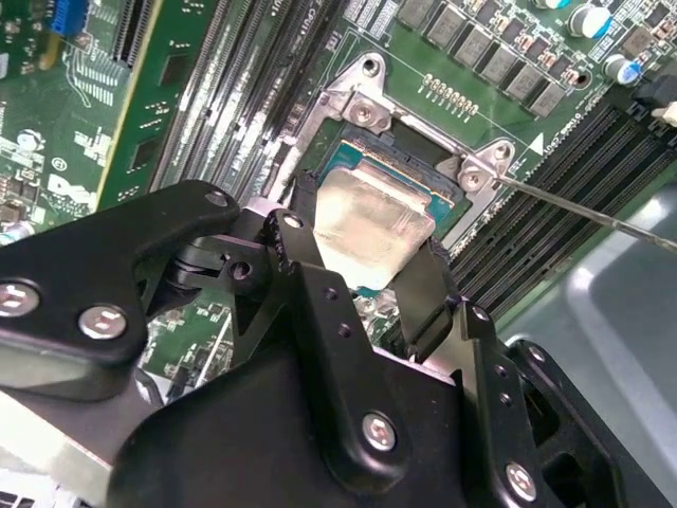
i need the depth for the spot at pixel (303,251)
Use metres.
Approximately 0.102 metres
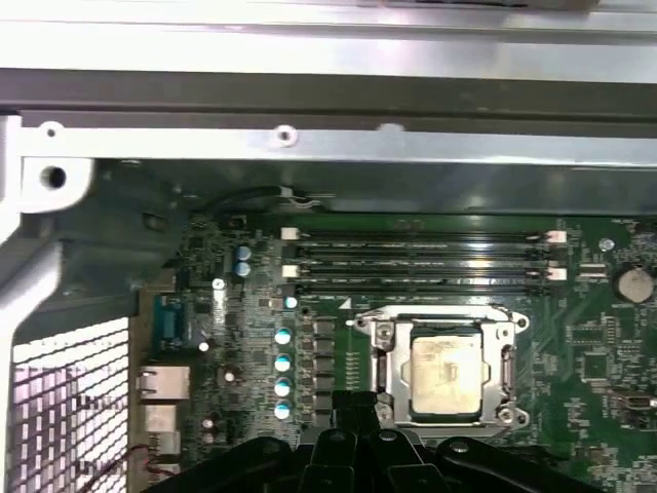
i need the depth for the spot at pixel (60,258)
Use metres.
Approximately 0.103 metres
